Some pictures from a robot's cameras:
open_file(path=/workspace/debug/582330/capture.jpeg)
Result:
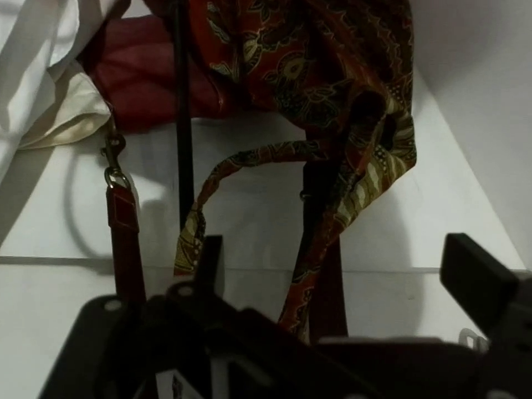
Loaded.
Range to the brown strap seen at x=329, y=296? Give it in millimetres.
288
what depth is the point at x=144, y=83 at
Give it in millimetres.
366
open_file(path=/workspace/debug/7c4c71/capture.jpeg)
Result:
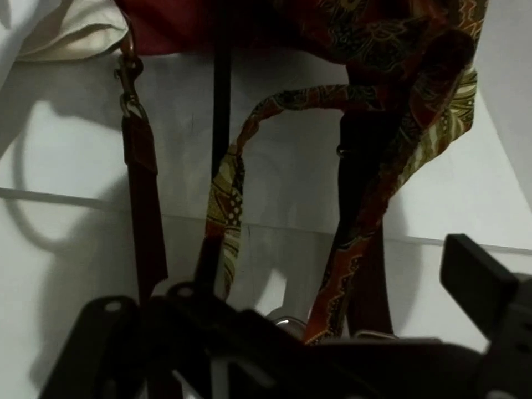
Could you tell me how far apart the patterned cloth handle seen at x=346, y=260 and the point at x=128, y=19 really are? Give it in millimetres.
221
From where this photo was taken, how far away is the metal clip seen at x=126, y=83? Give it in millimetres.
273
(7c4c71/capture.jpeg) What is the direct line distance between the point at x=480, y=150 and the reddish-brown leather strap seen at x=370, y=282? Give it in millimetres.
293
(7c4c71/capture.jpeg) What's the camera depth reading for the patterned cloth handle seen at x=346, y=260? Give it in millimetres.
232
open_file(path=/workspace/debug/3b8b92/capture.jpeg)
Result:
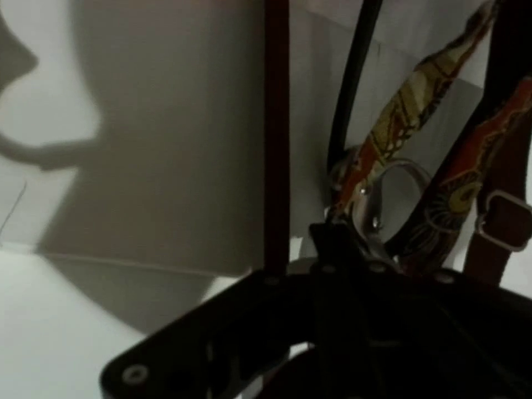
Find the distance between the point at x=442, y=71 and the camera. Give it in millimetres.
144
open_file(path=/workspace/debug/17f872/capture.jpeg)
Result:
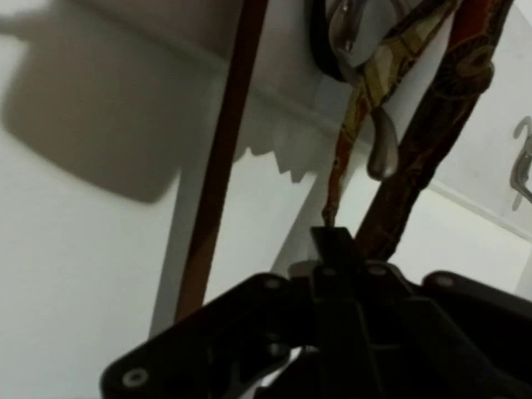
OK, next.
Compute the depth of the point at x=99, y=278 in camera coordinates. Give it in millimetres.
182
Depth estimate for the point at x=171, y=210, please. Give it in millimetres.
191
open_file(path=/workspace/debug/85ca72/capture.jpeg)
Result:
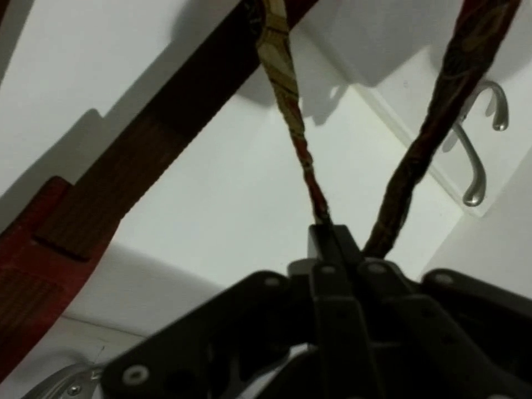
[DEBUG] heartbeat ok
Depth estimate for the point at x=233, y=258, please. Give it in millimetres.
280
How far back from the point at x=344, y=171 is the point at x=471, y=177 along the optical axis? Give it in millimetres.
51
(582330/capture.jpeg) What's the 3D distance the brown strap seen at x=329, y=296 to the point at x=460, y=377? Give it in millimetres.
205
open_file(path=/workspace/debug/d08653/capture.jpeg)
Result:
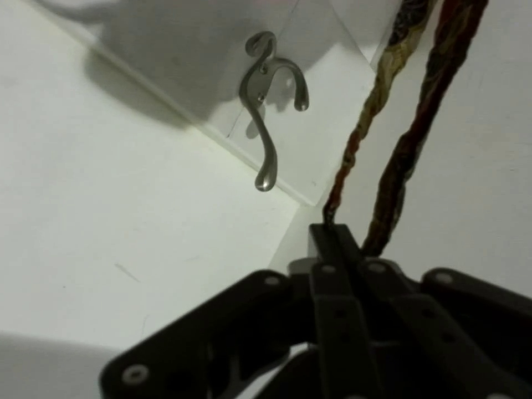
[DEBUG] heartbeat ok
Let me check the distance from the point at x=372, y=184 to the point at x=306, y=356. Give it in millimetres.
262
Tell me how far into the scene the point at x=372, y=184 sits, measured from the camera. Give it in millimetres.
338
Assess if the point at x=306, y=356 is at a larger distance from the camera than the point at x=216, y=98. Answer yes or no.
no
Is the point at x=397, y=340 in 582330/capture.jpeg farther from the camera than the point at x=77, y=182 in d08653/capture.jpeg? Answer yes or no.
no
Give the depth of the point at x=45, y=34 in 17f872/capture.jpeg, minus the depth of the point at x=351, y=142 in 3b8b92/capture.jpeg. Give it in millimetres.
-70
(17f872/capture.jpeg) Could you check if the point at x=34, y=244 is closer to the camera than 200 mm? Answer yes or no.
yes
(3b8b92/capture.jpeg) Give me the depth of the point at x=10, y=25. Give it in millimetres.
147
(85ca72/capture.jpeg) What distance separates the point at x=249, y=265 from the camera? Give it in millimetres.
289
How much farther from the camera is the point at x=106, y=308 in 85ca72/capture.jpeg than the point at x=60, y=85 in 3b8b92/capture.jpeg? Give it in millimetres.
89
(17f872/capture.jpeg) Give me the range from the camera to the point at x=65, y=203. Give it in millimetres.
167
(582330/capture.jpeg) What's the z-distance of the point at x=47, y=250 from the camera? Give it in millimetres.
284
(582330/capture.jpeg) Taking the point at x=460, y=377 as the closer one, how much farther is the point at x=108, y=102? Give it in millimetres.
269
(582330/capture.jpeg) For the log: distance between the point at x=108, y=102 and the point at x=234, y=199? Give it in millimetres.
140
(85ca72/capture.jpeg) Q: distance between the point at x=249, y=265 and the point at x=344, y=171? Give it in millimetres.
99
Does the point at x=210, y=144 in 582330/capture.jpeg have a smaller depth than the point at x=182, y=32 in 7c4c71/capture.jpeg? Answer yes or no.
no
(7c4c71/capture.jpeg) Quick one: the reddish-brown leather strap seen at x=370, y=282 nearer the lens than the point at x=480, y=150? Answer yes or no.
yes
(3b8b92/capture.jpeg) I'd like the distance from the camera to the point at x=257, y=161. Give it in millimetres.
191
